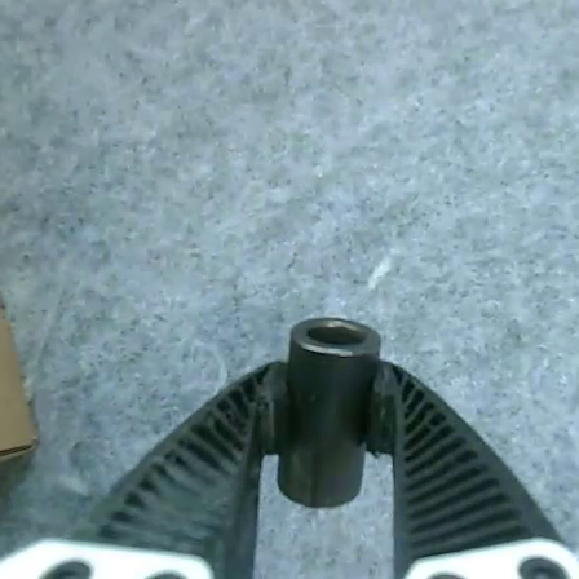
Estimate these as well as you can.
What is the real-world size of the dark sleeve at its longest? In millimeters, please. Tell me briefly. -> Roughly 39 millimetres.
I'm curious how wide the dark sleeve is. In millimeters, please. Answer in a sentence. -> I'd estimate 17 millimetres.
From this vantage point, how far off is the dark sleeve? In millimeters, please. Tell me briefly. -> Approximately 117 millimetres.
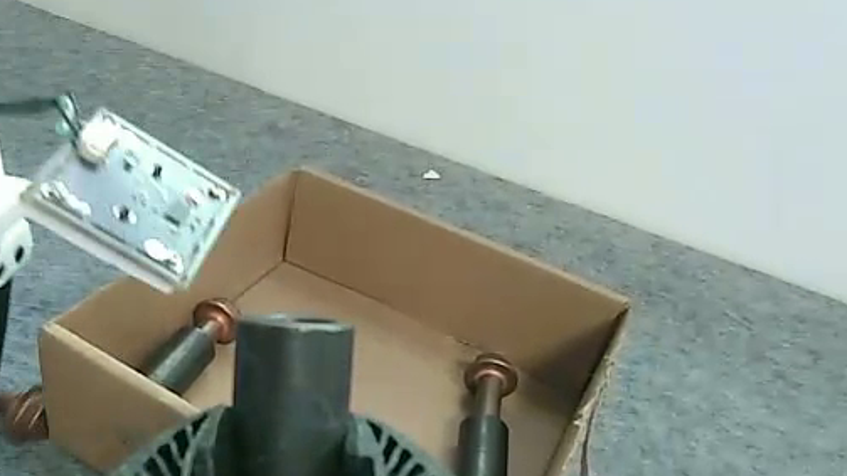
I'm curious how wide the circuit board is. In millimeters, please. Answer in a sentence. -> I'd estimate 40 millimetres.
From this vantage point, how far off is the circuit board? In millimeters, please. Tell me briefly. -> Approximately 171 millimetres.
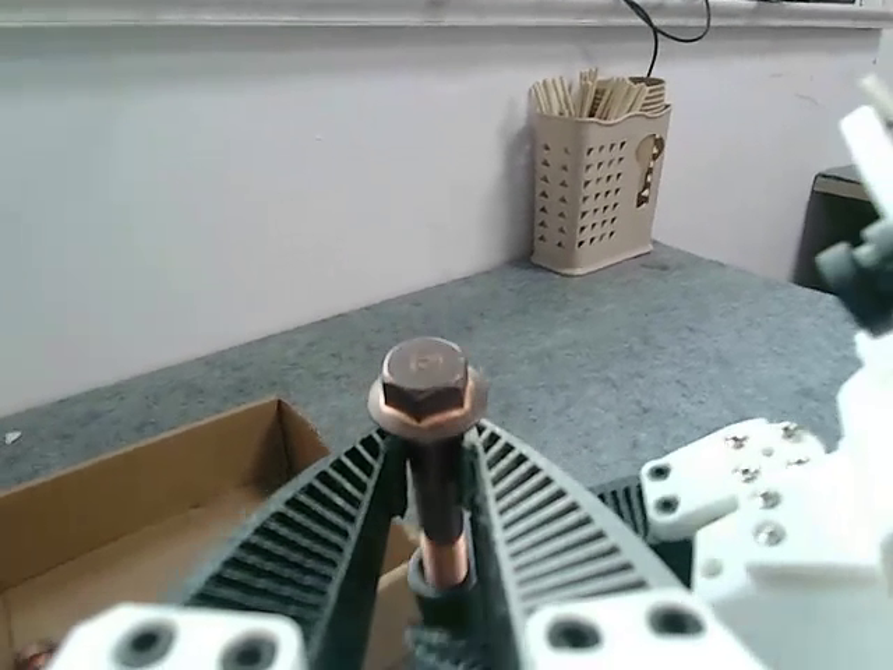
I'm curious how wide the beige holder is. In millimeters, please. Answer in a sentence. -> I'd estimate 132 millimetres.
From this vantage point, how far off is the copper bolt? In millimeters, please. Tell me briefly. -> Approximately 104 millimetres.
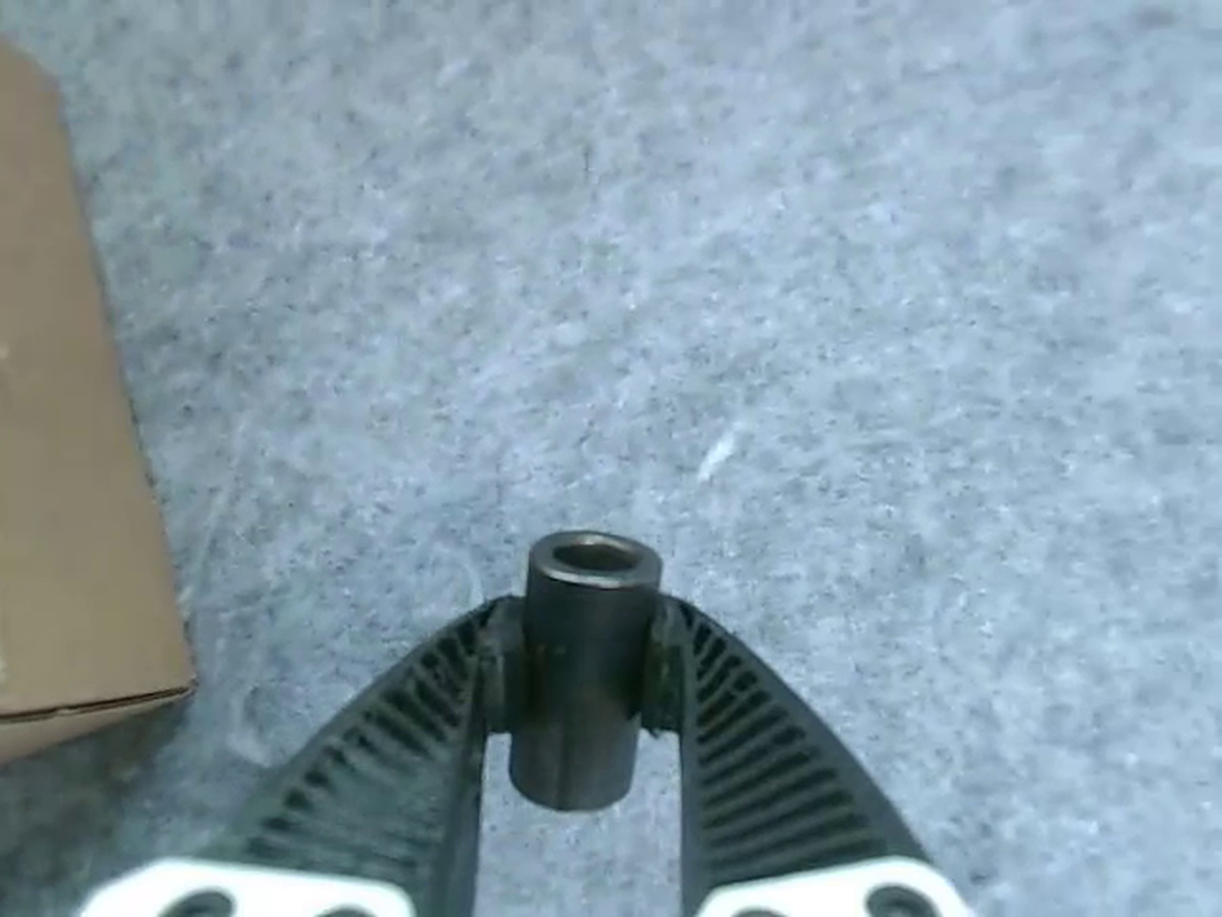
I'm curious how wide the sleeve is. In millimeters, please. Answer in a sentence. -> I'd estimate 17 millimetres.
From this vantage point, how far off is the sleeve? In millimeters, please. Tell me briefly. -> Approximately 117 millimetres.
